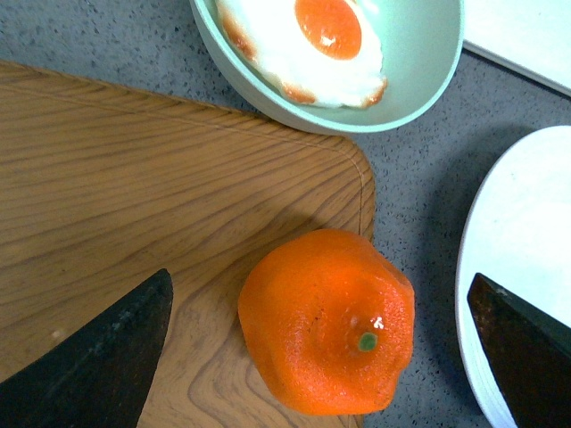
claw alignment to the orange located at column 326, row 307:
right 0.5 cm / down 1.8 cm
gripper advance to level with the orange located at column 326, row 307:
1.3 cm
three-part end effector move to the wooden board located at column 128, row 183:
left 7.6 cm / up 0.7 cm / forward 6.2 cm
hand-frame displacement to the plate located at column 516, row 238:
right 14.5 cm / down 6.0 cm / forward 12.0 cm
